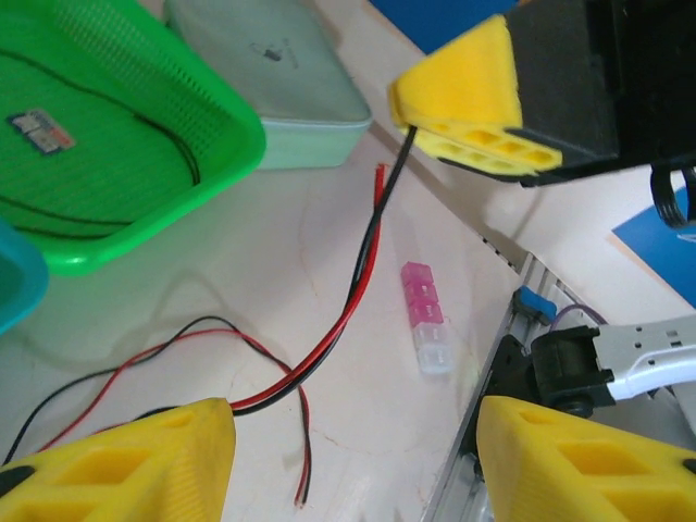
* **the surface at x=13, y=371 depth (from camera) (inches):** 12.6
* **the surface at x=374, y=129 depth (from camera) (inches):** 28.9
* **the surface at x=190, y=381 depth (from camera) (inches):** 14.8
* **the surface at x=187, y=160 depth (from camera) (inches):** 19.1
* **the surface at x=342, y=348 depth (from camera) (inches):** 18.5
* **the surface at x=337, y=371 depth (from camera) (inches):** 17.8
* **the surface at x=315, y=240 depth (inches):** 20.9
* **the surface at x=374, y=129 → the surface at x=187, y=160 length (inches):** 14.0
